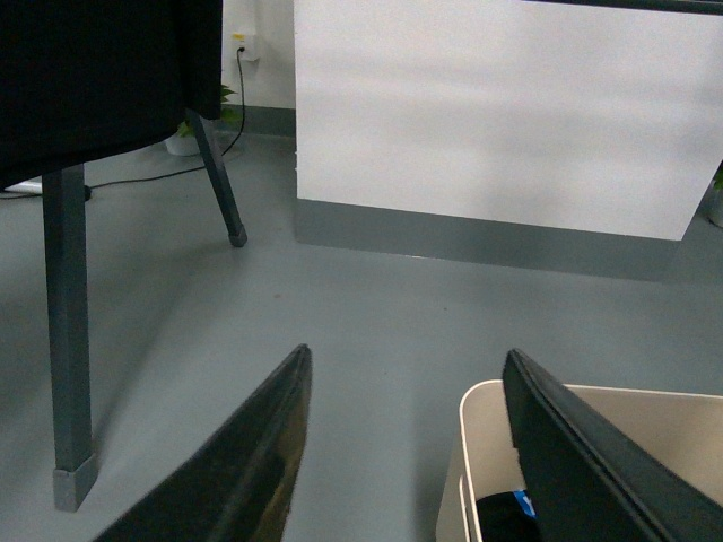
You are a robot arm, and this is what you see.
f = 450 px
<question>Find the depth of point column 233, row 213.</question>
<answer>It's roughly 108.2 cm from the lens.</answer>
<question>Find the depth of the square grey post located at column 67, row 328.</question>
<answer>It's roughly 53.0 cm from the lens.</answer>
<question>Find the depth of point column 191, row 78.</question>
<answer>It's roughly 48.1 cm from the lens.</answer>
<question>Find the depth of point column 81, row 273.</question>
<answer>It's roughly 53.6 cm from the lens.</answer>
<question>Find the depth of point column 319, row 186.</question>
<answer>It's roughly 110.8 cm from the lens.</answer>
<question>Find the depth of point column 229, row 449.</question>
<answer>It's roughly 6.7 cm from the lens.</answer>
